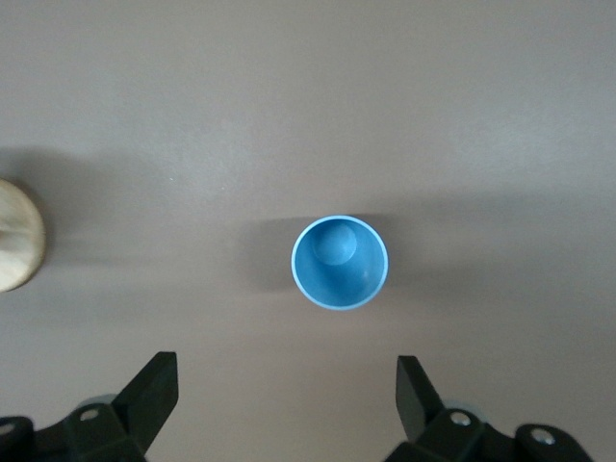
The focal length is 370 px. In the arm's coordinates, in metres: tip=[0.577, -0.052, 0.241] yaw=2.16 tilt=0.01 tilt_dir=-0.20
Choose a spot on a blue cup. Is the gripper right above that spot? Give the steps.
Blue cup: at (339, 257)
Going straight down, the gripper lands at: (300, 293)
Error right in the picture ≈ 0.039 m
Error up in the picture ≈ 0.013 m
Picture right, in the arm's axes = (cos(yaw), sin(yaw)) = (cos(2.16), sin(2.16)) = (-0.556, 0.831)
Picture up, in the arm's axes = (-sin(yaw), cos(yaw)) = (-0.831, -0.556)
Move = error right × picture right + error up × picture up = 0.039 × (-0.556, 0.831) + 0.013 × (-0.831, -0.556) = (-0.032, 0.025) m
New position = tip + move = (0.577, -0.052) + (-0.032, 0.025) = (0.545, -0.027) m
Length of the move = √((-0.032)² + 0.025²) = 0.041 m
Lined up (within 0.02 m)? 0.041 ≥ 0.02, so no
